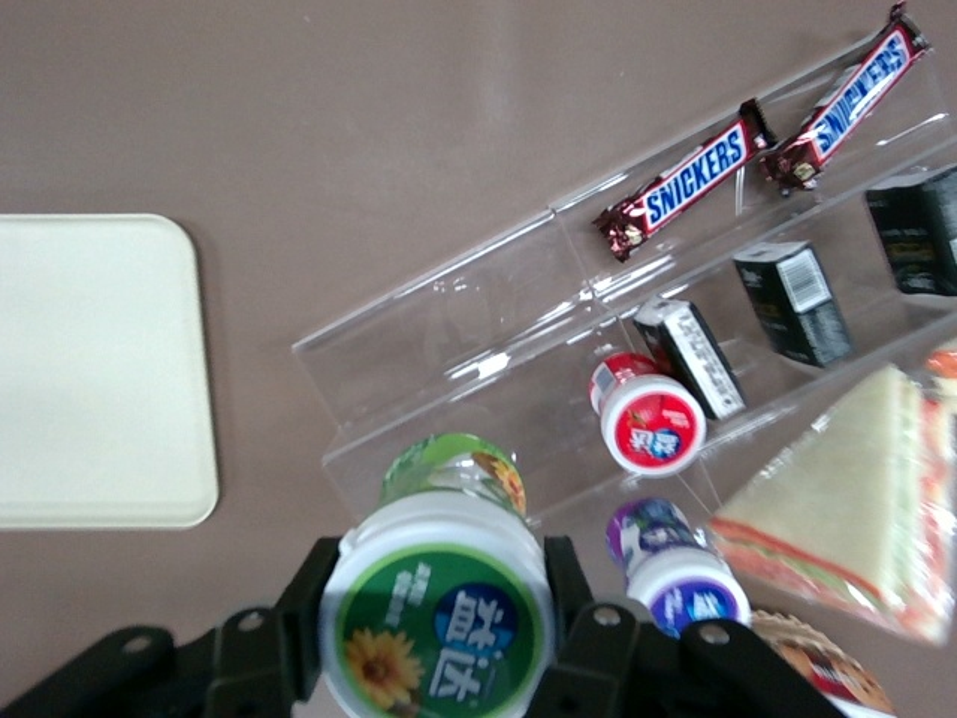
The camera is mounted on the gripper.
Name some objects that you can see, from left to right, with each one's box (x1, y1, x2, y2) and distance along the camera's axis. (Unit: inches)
white plastic tray: [0, 215, 218, 528]; 19.3 in
clear plastic tray: [293, 45, 957, 537]; 19.0 in
chocolate bar: [594, 99, 776, 262]; 16.8 in
small black box: [633, 299, 746, 419]; 13.4 in
wrapped sandwich: [710, 365, 954, 643]; 10.7 in
small black box: [734, 242, 852, 366]; 13.2 in
chocolate bar: [761, 1, 930, 194]; 16.3 in
small black box: [866, 166, 957, 296]; 13.3 in

